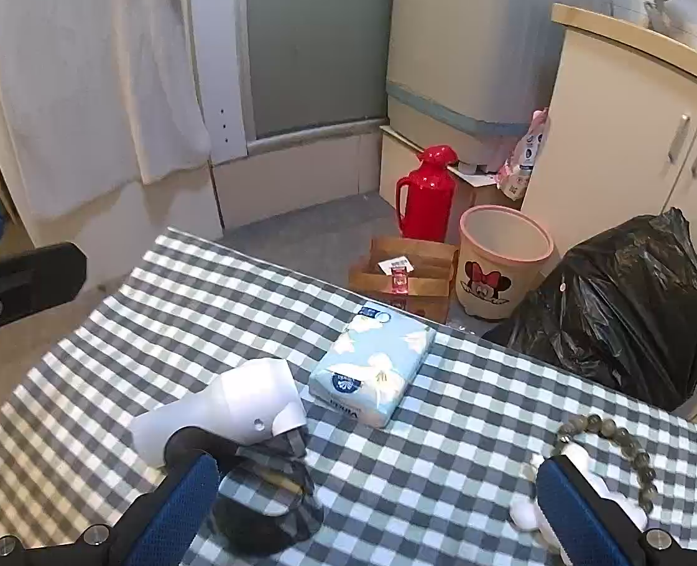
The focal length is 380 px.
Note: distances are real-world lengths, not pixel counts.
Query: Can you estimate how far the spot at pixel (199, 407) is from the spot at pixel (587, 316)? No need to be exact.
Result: I get 674 millimeters.
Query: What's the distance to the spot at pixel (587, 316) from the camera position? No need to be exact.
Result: It's roughly 614 millimeters from the lens.
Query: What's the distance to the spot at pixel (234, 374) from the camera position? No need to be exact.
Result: Looks like 197 millimeters.
